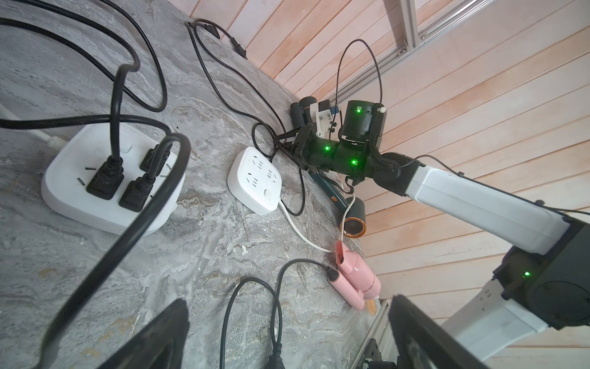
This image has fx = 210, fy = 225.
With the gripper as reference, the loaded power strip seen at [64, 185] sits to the left.
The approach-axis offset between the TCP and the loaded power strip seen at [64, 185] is three inches.
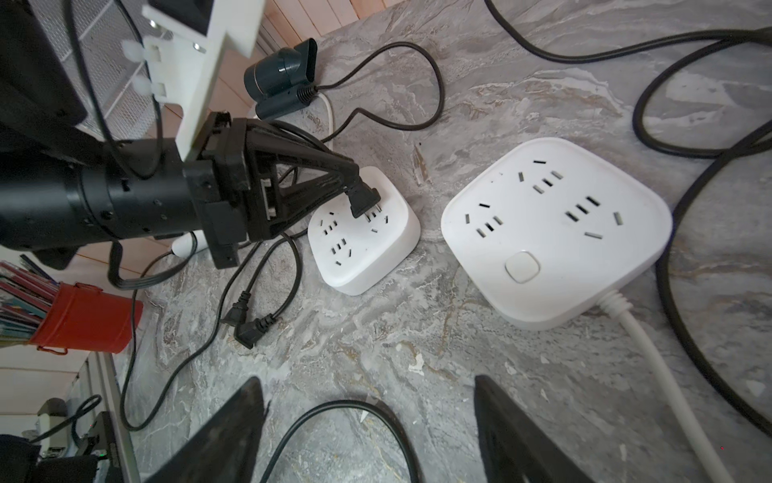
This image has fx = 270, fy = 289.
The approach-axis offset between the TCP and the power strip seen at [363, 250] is five inches.
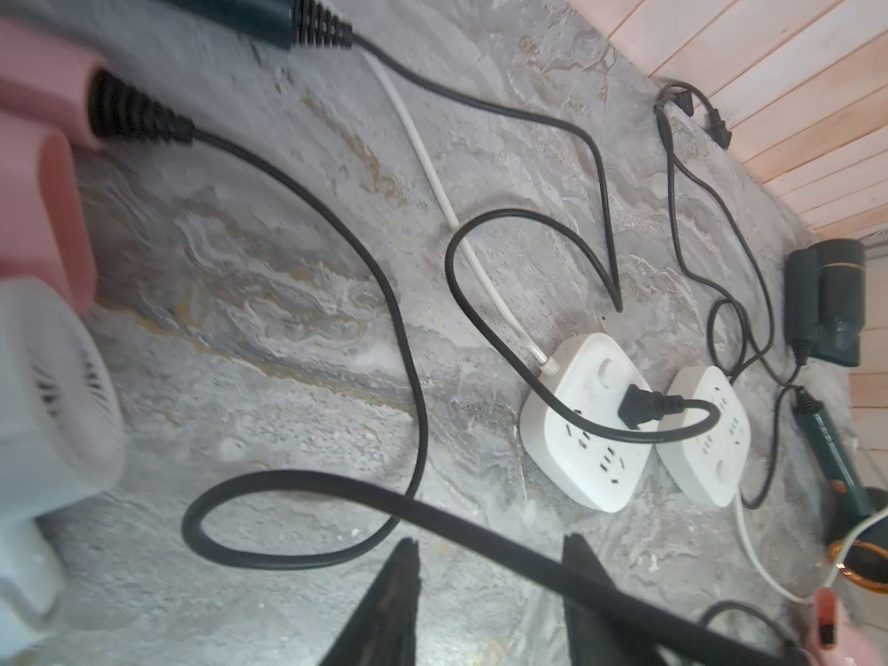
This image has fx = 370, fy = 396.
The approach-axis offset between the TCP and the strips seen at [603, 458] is five inches.
